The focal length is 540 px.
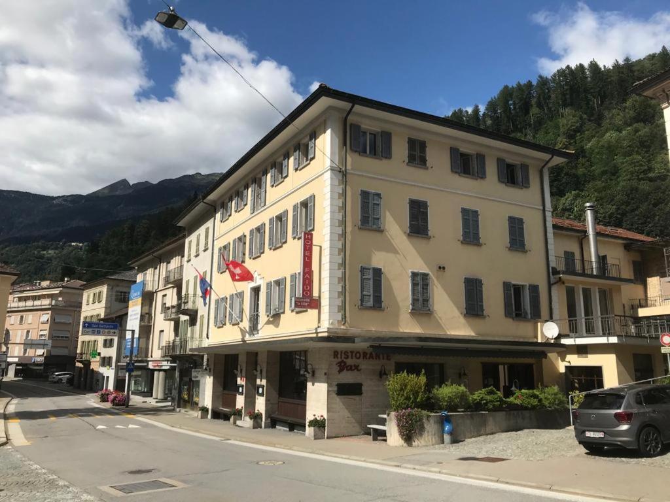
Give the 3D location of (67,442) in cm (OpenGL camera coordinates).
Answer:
(-967, -691, -1961)

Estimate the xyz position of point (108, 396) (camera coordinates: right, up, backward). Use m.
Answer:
(-17.97, -11.57, -43.19)

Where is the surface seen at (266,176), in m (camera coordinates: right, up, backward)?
(-3.37, 3.66, -26.80)

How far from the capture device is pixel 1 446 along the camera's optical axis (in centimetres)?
1814

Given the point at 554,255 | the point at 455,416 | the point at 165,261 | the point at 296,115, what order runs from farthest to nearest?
the point at 165,261
the point at 554,255
the point at 296,115
the point at 455,416

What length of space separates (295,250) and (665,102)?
14.0 meters

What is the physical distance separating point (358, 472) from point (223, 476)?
304cm

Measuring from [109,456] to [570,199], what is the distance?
66.2m

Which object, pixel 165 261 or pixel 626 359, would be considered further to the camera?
pixel 165 261

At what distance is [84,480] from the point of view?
38.5ft

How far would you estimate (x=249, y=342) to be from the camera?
24.1 meters

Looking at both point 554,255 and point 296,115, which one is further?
point 554,255

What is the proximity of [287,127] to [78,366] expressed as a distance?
58.1m

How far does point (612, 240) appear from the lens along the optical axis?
30375 millimetres

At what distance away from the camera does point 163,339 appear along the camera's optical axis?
46.3 m

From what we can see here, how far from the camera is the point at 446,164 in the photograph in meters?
23.7

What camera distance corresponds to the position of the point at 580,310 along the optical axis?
2606 centimetres

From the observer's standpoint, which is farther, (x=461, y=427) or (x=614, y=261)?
(x=614, y=261)

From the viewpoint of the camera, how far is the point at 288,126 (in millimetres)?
23328

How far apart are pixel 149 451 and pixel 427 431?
341 inches

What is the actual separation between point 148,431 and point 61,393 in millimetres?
40247

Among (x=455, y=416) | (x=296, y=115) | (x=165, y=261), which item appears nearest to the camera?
(x=455, y=416)

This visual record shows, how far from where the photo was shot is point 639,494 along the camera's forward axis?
9.30 meters
